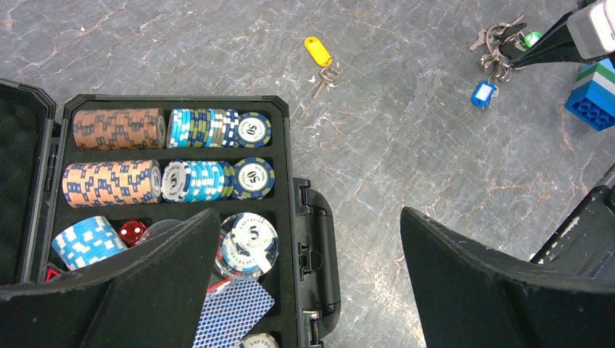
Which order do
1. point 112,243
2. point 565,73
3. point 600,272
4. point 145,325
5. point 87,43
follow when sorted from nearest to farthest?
1. point 145,325
2. point 112,243
3. point 87,43
4. point 600,272
5. point 565,73

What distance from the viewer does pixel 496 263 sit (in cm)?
8.1

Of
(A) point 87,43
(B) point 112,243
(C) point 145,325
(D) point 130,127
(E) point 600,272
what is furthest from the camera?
(E) point 600,272

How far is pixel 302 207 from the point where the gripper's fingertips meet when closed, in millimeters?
153

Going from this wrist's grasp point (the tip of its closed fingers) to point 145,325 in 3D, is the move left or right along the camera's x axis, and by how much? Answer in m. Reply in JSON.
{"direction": "left", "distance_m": 0.042}

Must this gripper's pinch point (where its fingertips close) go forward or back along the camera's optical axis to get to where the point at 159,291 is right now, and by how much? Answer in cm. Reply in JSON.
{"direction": "back", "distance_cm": 5.9}

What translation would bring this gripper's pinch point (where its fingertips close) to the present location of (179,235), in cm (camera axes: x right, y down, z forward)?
(-4.3, 0.2, -4.3)

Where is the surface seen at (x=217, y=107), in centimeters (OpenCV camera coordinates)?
(-9.4, -6.7, 31.2)

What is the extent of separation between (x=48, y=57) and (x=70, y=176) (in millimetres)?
188

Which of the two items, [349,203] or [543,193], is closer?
[349,203]

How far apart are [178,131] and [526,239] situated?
1.410 feet

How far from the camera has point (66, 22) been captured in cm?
36.3

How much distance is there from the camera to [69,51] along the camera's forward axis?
354 millimetres

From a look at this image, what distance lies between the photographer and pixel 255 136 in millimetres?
312

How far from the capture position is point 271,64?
39.8 centimetres

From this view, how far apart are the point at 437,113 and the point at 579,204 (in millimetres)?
234

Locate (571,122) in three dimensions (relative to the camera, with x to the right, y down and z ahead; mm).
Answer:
(390, -79, 468)

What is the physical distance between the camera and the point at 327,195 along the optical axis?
0.36 metres

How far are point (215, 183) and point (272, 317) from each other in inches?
5.01

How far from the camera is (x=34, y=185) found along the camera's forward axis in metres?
0.27

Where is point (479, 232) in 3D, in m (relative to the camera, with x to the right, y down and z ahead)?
(0.208, 0.071, 0.388)

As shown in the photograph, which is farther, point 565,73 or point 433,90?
point 565,73

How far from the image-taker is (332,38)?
42.8cm

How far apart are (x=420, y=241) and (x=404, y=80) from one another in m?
0.36

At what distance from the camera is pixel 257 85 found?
1.267 feet

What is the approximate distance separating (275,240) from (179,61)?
0.25 m

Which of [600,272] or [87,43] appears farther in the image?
[600,272]
